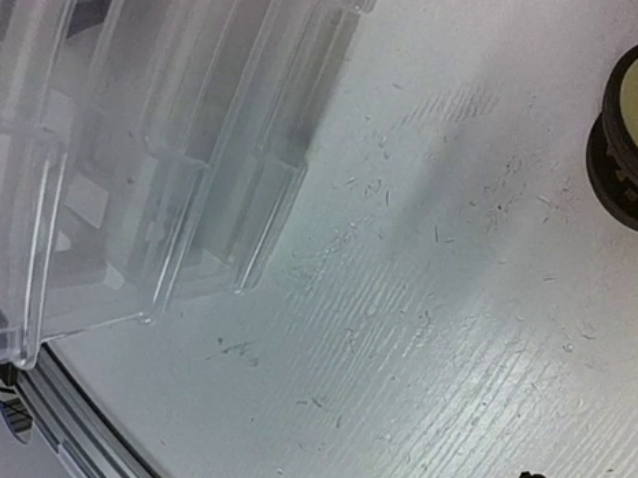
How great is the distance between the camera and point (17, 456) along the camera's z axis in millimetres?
433

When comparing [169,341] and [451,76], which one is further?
[169,341]

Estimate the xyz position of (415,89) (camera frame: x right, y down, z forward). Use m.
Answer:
(0.043, -0.067, 0.201)

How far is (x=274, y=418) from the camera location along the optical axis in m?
0.250

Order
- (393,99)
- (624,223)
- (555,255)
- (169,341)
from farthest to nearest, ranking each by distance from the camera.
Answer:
(169,341) → (393,99) → (555,255) → (624,223)

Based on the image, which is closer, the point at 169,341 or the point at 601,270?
the point at 601,270

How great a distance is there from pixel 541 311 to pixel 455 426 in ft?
0.219

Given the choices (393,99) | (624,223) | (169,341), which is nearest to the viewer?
(624,223)

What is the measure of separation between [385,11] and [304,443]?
226mm

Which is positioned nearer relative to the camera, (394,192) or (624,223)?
(624,223)

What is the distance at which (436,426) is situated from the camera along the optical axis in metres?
0.204

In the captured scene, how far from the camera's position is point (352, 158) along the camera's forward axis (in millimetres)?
218

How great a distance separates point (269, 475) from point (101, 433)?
0.165m

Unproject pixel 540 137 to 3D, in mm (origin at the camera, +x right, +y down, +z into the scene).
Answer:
(90, -43, 176)

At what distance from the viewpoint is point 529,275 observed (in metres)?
0.181

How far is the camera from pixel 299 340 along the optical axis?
23.9cm

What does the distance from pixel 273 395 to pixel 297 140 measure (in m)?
0.137

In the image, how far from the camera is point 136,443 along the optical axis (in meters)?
0.319

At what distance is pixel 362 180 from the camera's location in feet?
0.712

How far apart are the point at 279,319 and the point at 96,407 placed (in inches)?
8.44

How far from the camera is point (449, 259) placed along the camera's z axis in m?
0.198

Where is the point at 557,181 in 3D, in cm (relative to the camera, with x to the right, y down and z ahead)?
(9.6, -2.5, 17.3)

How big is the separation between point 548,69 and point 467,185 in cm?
6.2
